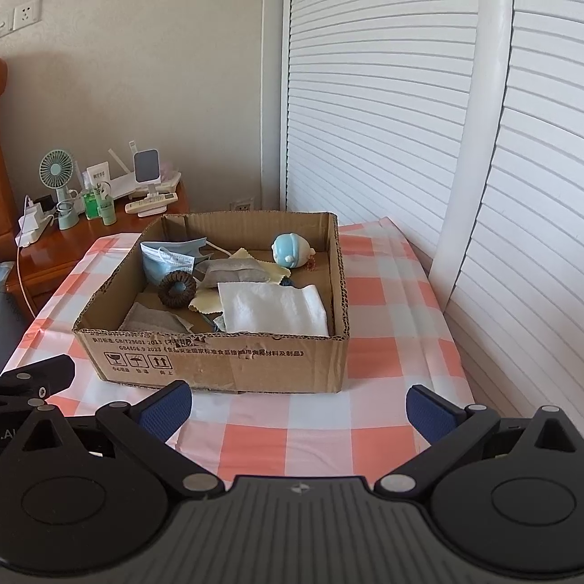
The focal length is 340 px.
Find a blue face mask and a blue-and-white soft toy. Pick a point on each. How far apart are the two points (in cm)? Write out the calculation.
Blue face mask: pixel (162, 258), depth ≈ 37.0 cm
Blue-and-white soft toy: pixel (292, 250), depth ≈ 41.8 cm
Difference in the image plane ≈ 15.3 cm
Depth difference = 41.8 − 37.0 = 4.8 cm
Distance = √(difference in the image plane² + depth difference²) = √(15.3² + 4.8²) = 16.0 cm
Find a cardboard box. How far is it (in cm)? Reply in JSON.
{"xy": [240, 361], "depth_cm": 27.7}
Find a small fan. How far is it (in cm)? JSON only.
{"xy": [58, 165], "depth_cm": 62.8}
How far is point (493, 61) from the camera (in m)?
0.247
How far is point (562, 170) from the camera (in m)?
0.231
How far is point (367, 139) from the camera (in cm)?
59.1
